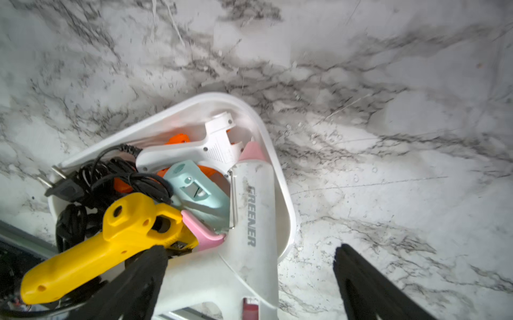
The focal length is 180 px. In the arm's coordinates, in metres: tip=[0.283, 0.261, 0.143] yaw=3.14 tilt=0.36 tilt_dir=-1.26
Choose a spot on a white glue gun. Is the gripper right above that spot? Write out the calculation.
White glue gun: pixel (212, 152)
Where the gripper would land: (258, 215)
Error right in the image ≈ -0.051 m
Error up in the image ≈ 0.042 m
Image right, in the arm's axes = (cos(yaw), sin(yaw)) = (cos(3.14), sin(3.14)) = (-1.000, 0.002)
Image up, in the arm's axes = (-sin(yaw), cos(yaw)) = (-0.002, -1.000)
Move = error right × image right + error up × image up = -0.051 × (-1.000, 0.002) + 0.042 × (-0.002, -1.000) = (0.051, -0.042) m
New position = tip + move = (0.283, 0.261) + (0.051, -0.042) = (0.334, 0.219) m
Distance to move = √(0.051² + (-0.042)²) = 0.066 m
Lined up (within 0.02 m)? 0.066 ≥ 0.02, so no
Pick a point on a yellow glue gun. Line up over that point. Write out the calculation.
Yellow glue gun: pixel (134, 216)
Where the gripper would land: (258, 215)
Error right in the image ≈ -0.092 m
Error up in the image ≈ 0.003 m
Image right, in the arm's axes = (cos(yaw), sin(yaw)) = (cos(3.14), sin(3.14)) = (-1.000, 0.002)
Image up, in the arm's axes = (-sin(yaw), cos(yaw)) = (-0.002, -1.000)
Move = error right × image right + error up × image up = -0.092 × (-1.000, 0.002) + 0.003 × (-0.002, -1.000) = (0.092, -0.003) m
New position = tip + move = (0.283, 0.261) + (0.092, -0.003) = (0.375, 0.258) m
Distance to move = √(0.092² + (-0.003)²) = 0.092 m
Lined up before moving (within 0.02 m)? 0.092 ≥ 0.02, so no
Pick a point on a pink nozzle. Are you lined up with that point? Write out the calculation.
Pink nozzle: pixel (252, 154)
Where the gripper would land: (258, 215)
Error right in the image ≈ -0.008 m
Error up in the image ≈ 0.043 m
Image right, in the arm's axes = (cos(yaw), sin(yaw)) = (cos(3.14), sin(3.14)) = (-1.000, 0.002)
Image up, in the arm's axes = (-sin(yaw), cos(yaw)) = (-0.002, -1.000)
Move = error right × image right + error up × image up = -0.008 × (-1.000, 0.002) + 0.043 × (-0.002, -1.000) = (0.008, -0.043) m
New position = tip + move = (0.283, 0.261) + (0.008, -0.043) = (0.291, 0.218) m
Distance to move = √(0.008² + (-0.043)²) = 0.044 m
Lined up (within 0.02 m)? 0.044 ≥ 0.02, so no
